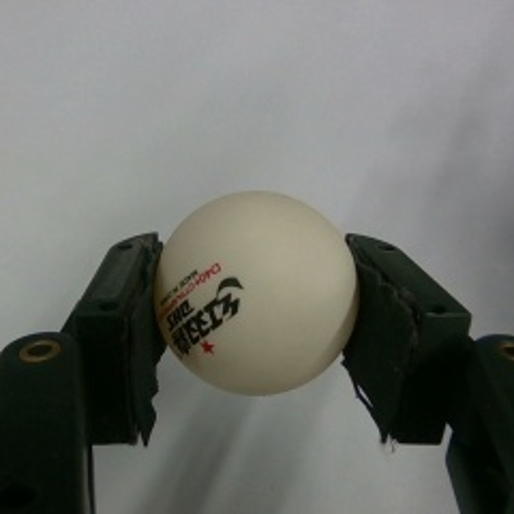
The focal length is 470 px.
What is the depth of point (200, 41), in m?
0.225
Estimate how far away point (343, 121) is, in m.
0.203
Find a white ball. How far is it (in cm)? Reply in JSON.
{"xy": [255, 285], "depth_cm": 6.5}
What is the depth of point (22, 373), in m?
0.065
